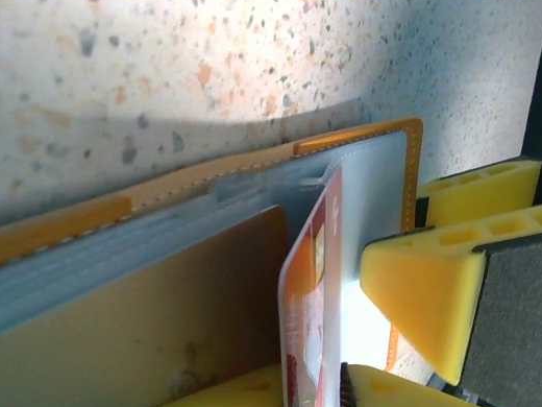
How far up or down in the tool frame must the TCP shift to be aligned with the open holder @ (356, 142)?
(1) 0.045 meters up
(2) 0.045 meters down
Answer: (1) 0.045 meters up
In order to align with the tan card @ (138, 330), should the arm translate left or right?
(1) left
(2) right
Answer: (1) left
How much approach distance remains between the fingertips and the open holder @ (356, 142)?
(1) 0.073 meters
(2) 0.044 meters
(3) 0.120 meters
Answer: (2) 0.044 meters
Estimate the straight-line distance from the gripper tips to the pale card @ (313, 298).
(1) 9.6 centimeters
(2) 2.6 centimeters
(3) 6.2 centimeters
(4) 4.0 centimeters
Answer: (2) 2.6 centimeters
